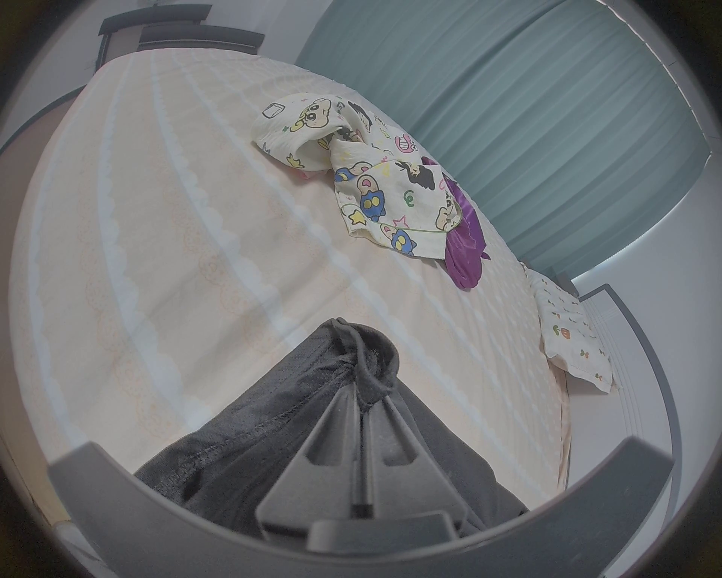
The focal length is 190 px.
How much more distant than the spot at (286,173) is the spot at (510,196)?
Answer:
868 millimetres.
From the camera's point of view, is the spot at (185,272) more than 60 millimetres away?
Answer:
Yes.
Which lies at the greater depth: the spot at (446,308) or the spot at (225,204)?
Answer:
The spot at (446,308).
How far does the camera sit from the spot at (490,204)?
Answer:
1166 millimetres.
How far off is the spot at (519,321) from whoever took this picture?
Answer:
436 millimetres.
Could you work out the distance between the spot at (225,204) and the spot at (490,204)?
Answer:
1563 millimetres.
